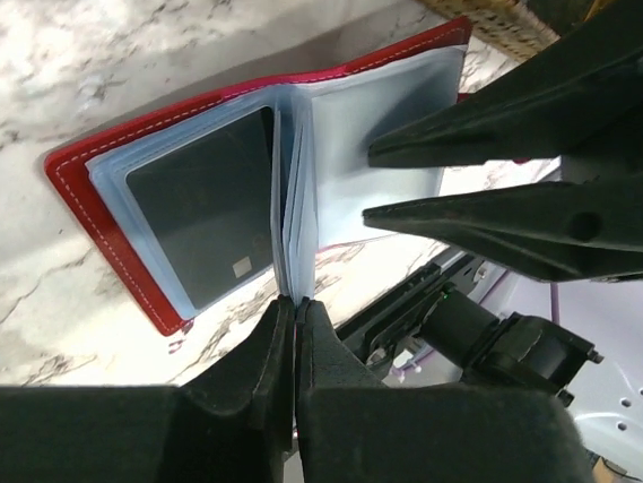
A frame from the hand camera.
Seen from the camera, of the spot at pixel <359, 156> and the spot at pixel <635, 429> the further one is the spot at pixel <635, 429>.
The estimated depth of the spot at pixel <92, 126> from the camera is fourteen centimetres.
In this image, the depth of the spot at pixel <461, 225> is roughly fifteen centimetres.
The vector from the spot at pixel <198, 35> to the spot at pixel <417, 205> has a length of nine centimetres.
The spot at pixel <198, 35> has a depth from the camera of fifteen centimetres.
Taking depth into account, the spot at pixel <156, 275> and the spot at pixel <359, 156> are nine centimetres apart.
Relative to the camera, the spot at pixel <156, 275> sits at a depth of eighteen centimetres.
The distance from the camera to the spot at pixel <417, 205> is sixteen centimetres.
